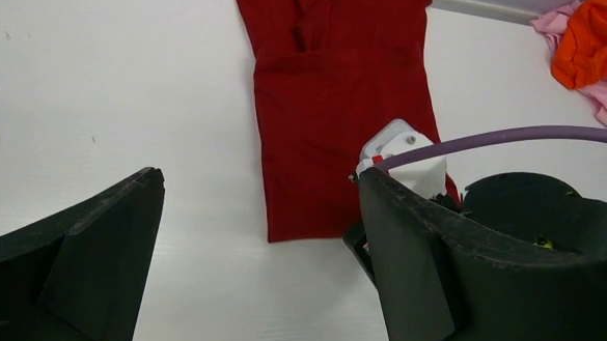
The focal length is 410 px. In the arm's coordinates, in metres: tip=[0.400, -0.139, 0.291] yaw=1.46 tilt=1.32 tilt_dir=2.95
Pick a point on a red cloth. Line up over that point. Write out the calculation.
Red cloth: at (335, 25)
Where the gripper would land: (193, 258)
Gap right in the image ≈ 0.156 m
Gap up in the image ≈ 0.288 m
Image right, in the arm's axes = (cos(yaw), sin(yaw)) = (cos(1.46), sin(1.46)) = (0.111, 0.994)
Image up, in the arm's axes = (-sin(yaw), cos(yaw)) = (-0.994, 0.111)
Move = gap right * image right + gap up * image up = 0.156 * (0.111, 0.994) + 0.288 * (-0.994, 0.111) = (-0.269, 0.187) m
Target = tip + move = (0.400, -0.139) + (-0.269, 0.187) = (0.131, 0.048) m
Length of the move = sqrt((-0.269)^2 + 0.187^2) = 0.328 m
Lined up before the move (within 0.02 m)? 0.328 >= 0.02, so no
